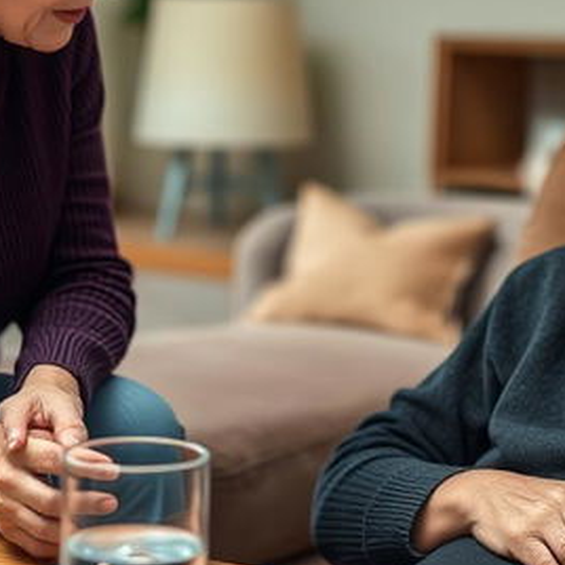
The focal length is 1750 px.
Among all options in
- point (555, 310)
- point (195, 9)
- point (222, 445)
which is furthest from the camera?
point (195, 9)

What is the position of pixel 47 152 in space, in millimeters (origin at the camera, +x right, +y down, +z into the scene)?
(-259, -143, 1946)

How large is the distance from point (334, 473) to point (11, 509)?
14.7 inches

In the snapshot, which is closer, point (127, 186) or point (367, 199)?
point (367, 199)

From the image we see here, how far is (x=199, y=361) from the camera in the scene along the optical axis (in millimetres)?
3159

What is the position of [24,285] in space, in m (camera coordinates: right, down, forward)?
(-0.29, 0.00, 1.98)

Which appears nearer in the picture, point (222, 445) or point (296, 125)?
point (222, 445)

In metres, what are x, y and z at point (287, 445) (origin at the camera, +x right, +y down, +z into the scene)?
(0.01, 0.26, 2.78)

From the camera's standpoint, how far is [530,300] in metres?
1.82

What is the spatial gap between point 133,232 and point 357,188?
0.66 meters

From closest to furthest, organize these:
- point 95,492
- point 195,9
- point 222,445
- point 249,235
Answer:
1. point 95,492
2. point 222,445
3. point 249,235
4. point 195,9

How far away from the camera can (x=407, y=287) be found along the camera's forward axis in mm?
3580

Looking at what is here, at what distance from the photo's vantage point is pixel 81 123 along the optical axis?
6.64 feet

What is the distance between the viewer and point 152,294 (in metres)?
4.44

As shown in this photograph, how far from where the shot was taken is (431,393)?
72.0 inches

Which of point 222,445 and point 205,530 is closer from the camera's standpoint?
point 205,530

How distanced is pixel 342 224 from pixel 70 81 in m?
1.81

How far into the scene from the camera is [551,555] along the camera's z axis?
151 cm

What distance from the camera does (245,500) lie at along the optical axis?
8.75 ft

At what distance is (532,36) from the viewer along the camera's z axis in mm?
4523

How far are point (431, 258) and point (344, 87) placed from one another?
4.68 feet

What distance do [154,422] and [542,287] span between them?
17.4 inches

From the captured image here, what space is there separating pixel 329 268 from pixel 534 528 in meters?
2.15
